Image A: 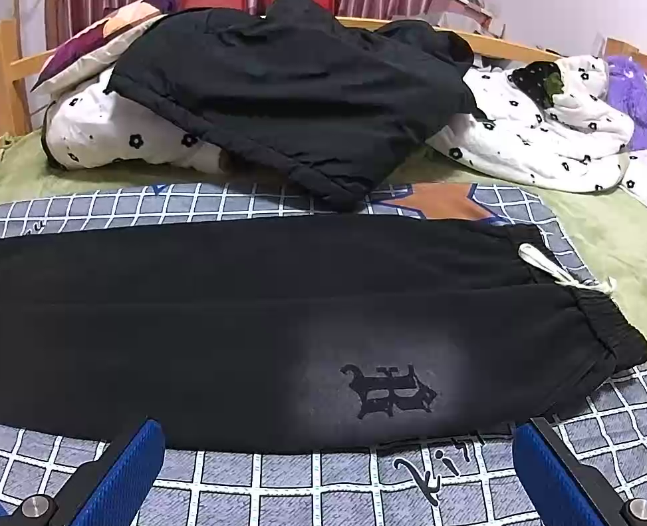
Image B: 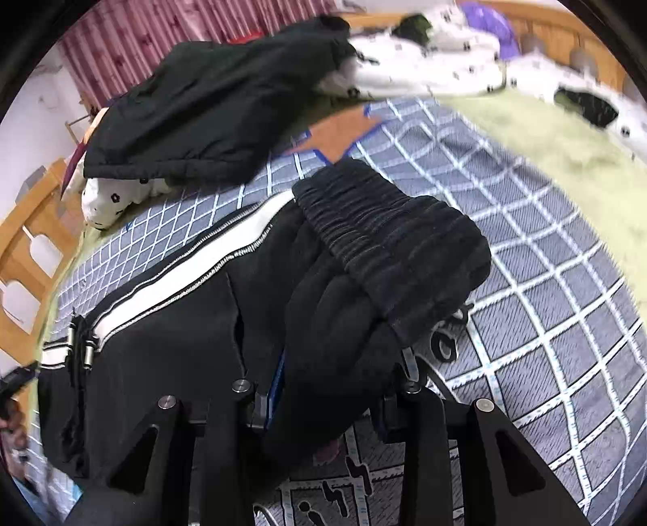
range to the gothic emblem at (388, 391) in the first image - 29.2 cm.
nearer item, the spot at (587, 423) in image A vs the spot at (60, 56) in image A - The spot at (587, 423) in image A.
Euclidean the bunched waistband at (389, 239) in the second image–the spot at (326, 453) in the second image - 11.7 cm.
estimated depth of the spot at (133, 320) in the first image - 34.2 cm.
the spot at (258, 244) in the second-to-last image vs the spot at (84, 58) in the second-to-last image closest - The spot at (258, 244) in the second-to-last image.
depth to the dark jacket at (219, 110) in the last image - 27.6 cm.
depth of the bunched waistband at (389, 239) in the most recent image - 11.0 cm.
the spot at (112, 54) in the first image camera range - 64.8 cm.
